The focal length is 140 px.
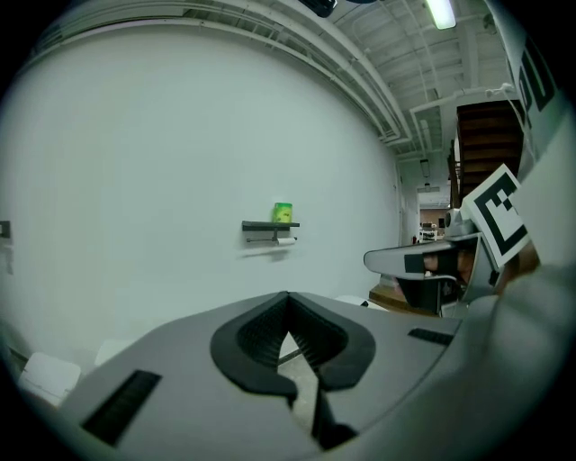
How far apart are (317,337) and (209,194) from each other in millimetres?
645

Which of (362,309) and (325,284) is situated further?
(325,284)

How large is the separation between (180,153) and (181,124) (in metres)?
0.15

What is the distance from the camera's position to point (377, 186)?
1547 millimetres

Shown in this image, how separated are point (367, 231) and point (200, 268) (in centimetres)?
154.4

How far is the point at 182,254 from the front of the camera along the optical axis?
0.50 meters

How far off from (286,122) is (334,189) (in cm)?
60.1

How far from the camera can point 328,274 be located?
102.5 centimetres

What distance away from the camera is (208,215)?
554 mm

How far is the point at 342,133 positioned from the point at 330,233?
981 mm

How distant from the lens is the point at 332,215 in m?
1.01

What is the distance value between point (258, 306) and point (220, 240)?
585 mm

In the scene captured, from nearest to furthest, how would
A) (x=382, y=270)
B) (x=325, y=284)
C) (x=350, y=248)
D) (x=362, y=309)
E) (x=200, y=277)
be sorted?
(x=362, y=309)
(x=382, y=270)
(x=200, y=277)
(x=325, y=284)
(x=350, y=248)

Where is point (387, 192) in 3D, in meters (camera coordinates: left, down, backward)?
(-1.544, -0.578, -1.793)

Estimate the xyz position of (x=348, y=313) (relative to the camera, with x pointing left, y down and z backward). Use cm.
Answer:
(-3.6, 5.0, -6.9)

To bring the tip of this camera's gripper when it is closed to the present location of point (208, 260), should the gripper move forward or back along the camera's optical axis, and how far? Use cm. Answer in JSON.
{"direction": "forward", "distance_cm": 45.2}

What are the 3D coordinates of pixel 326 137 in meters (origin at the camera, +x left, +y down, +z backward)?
(-0.314, -0.754, -0.964)

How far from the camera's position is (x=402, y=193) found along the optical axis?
2.32m

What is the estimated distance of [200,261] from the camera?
1.779 ft

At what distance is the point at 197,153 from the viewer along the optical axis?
501 mm

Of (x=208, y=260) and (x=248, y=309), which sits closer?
(x=248, y=309)

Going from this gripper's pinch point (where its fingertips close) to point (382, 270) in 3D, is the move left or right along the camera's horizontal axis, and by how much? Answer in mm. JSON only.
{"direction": "right", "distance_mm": 95}

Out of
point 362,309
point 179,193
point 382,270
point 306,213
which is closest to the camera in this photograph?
point 362,309

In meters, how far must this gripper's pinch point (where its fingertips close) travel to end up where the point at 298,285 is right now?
0.82

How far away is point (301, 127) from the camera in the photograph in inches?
32.41

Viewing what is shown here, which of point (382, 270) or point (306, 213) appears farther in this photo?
point (306, 213)

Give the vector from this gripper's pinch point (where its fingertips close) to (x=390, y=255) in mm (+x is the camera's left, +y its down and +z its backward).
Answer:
(-97, -27, -9)
